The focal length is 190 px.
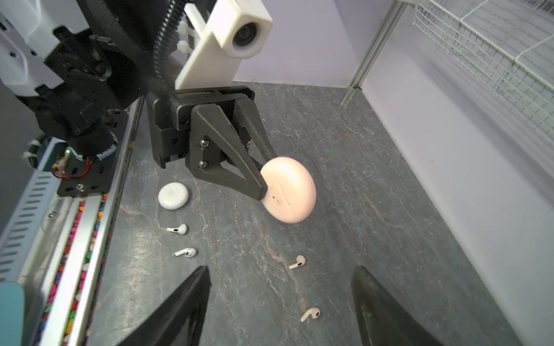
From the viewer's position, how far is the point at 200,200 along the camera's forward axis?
382 mm

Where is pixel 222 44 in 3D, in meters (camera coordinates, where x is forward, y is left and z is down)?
(0.118, 0.034, -0.070)

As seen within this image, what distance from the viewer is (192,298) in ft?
0.262

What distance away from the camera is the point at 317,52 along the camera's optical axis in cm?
64.9

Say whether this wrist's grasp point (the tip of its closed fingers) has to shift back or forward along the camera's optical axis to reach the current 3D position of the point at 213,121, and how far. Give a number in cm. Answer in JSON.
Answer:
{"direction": "forward", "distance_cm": 4.6}

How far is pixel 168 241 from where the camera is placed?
1.088 ft

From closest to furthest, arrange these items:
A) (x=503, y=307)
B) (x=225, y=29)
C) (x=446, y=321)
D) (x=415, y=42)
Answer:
1. (x=225, y=29)
2. (x=446, y=321)
3. (x=503, y=307)
4. (x=415, y=42)

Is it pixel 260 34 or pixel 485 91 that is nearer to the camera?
pixel 260 34

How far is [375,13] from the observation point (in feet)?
1.987

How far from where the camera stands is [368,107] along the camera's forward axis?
0.690 metres

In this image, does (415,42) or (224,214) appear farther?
(415,42)

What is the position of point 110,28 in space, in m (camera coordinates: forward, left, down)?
(0.142, 0.124, -0.096)

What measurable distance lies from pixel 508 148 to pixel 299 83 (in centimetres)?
57.1

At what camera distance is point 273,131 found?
52.8cm

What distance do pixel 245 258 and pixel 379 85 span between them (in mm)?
690

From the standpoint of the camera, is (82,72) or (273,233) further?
(273,233)

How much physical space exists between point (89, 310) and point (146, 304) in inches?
2.81

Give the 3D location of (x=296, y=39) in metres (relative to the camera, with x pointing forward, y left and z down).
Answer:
(0.599, -0.055, -0.372)

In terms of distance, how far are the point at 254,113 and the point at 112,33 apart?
0.383ft

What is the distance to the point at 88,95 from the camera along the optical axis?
0.625 feet

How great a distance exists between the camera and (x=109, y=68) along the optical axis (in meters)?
0.168

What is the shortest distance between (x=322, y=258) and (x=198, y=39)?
36.9cm

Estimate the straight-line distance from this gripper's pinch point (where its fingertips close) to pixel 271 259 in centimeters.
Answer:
27.6

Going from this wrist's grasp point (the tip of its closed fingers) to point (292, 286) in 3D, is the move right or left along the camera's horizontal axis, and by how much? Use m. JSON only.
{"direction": "right", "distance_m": 0.023}

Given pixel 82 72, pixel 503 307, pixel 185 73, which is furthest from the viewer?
pixel 503 307

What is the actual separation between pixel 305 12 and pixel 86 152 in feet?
1.995

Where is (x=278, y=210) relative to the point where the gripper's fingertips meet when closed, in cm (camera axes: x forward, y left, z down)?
(4.4, 0.1, -2.3)
